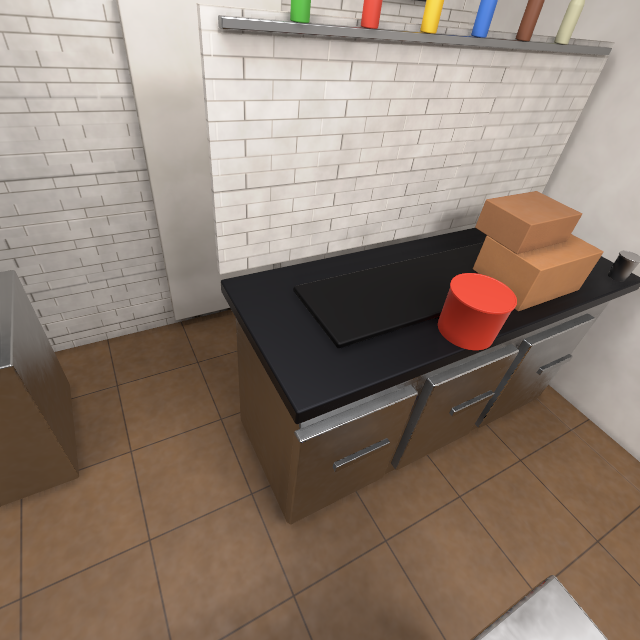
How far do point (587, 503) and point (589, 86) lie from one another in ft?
7.352

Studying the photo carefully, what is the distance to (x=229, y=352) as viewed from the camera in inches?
108.85

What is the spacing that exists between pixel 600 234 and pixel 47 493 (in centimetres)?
329.4

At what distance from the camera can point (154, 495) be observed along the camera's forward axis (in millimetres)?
1978

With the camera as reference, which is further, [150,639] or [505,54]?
[505,54]

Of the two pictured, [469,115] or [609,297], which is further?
[609,297]

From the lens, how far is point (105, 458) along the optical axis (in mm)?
2096

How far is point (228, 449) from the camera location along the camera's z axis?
2.208 metres

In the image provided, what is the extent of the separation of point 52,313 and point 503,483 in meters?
2.868

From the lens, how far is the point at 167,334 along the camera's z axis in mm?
2835

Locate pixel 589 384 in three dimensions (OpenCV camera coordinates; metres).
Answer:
(1.769, 0.423, 2.585)

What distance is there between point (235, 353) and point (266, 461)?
95.7 cm

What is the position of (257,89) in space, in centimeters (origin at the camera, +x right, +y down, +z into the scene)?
(-20.5, -75.6, 129.1)

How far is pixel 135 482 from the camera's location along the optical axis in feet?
6.617

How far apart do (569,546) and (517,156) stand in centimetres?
204.4

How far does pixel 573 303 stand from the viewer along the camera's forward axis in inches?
72.27

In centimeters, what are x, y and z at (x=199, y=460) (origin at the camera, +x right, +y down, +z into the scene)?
(-65.5, 76.4, 214.2)

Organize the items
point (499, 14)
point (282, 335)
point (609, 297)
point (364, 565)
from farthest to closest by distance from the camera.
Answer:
point (499, 14), point (609, 297), point (364, 565), point (282, 335)

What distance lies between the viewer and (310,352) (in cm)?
141.9

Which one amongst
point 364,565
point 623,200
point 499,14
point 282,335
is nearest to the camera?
point 282,335

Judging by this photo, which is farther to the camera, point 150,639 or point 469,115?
point 469,115

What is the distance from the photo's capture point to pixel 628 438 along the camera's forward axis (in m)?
2.452

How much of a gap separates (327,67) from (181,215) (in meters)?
1.328
